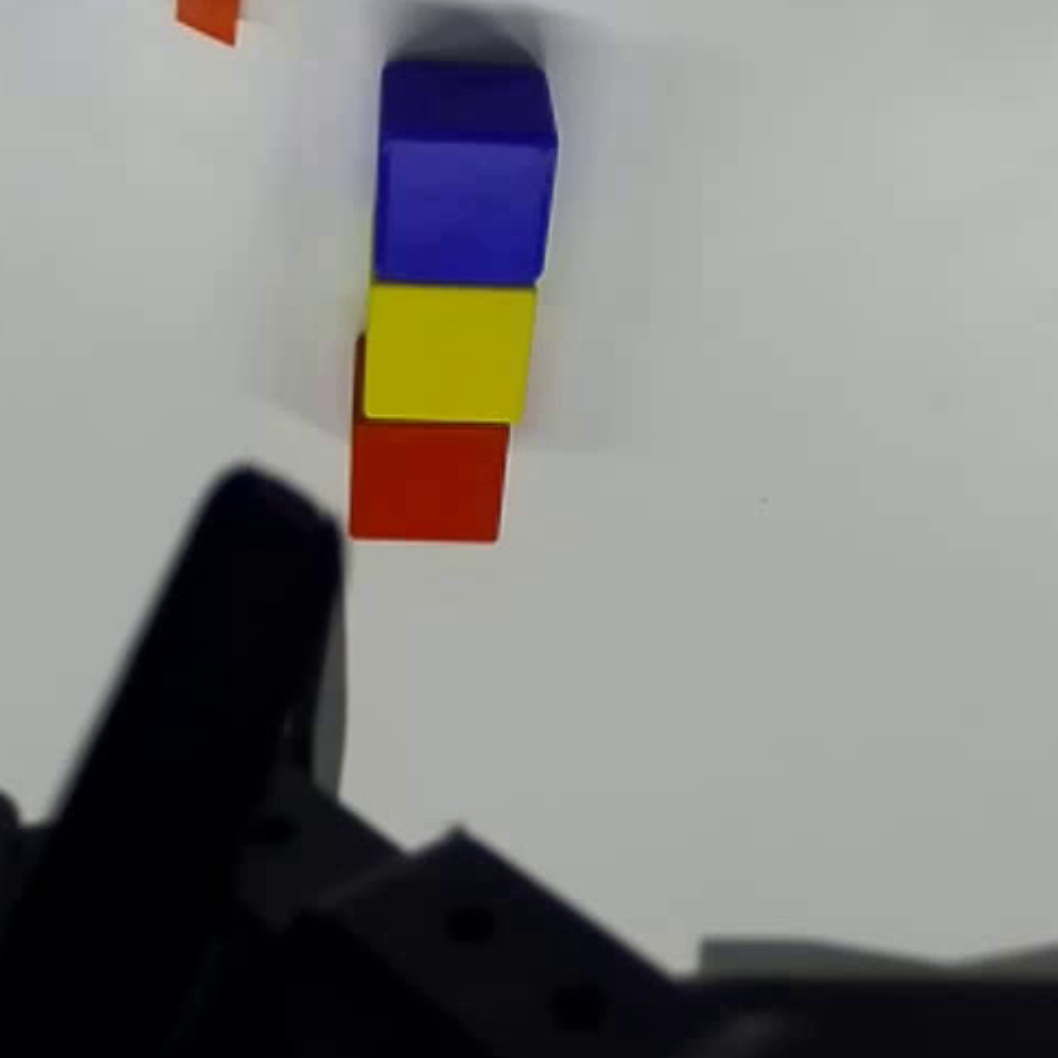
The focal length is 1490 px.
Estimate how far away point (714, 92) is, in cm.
45.6
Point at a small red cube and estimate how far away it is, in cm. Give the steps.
Location: (422, 463)
Endpoints: (351, 439), (508, 443)
Size in the image = √((508 - 351)² + (443 - 439)²) = 157 px
Real size ≈ 5.0 cm
Depth = focal length · real size / size in the image = 1490 · 5.0 / 157 = 47.5 cm
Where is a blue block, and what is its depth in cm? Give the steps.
Location: (470, 140)
Endpoints: (461, 283), (472, 63)
Size in the image = √((472 - 461)² + (283 - 63)²) = 220 px
Real size ≈ 6.5 cm
Depth = focal length · real size / size in the image = 1490 · 6.5 / 220 = 44.0 cm
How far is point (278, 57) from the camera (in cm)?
44.4
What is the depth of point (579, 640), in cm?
59.5
